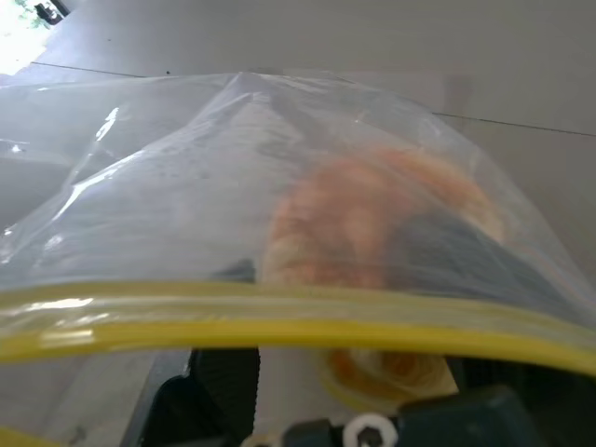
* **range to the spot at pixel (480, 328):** 0.08 metres
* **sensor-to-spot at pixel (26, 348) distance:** 0.08 metres
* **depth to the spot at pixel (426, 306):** 0.08 metres
